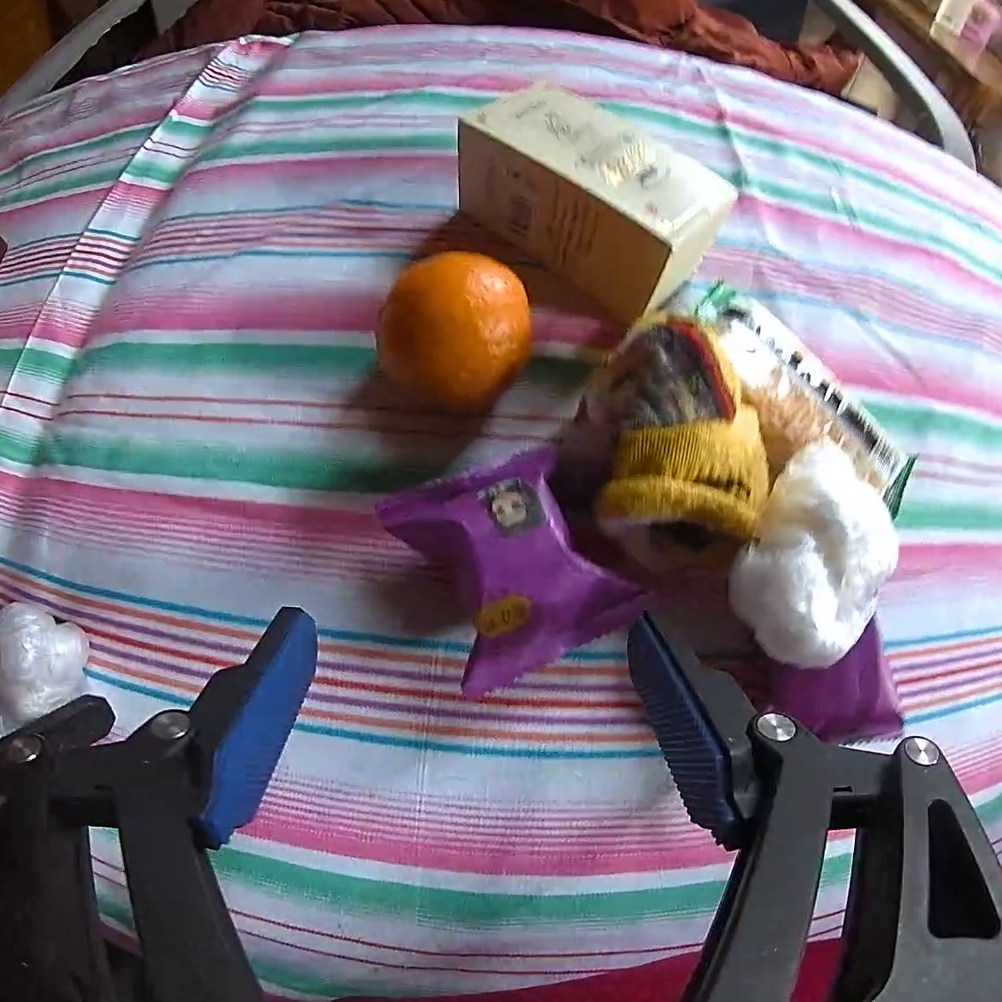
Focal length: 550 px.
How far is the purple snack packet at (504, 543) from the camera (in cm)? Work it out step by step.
Physical size ≈ 5.4 cm
Endpoints: (470, 471), (559, 656)
Size in pixels = √((559 - 470)² + (656 - 471)²) = 205 px
Depth = focal length × physical size / size in pixels = 550 × 5.4 / 205 = 14.5 cm
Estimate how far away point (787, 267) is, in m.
0.21
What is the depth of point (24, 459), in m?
0.19
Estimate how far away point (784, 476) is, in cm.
14.0
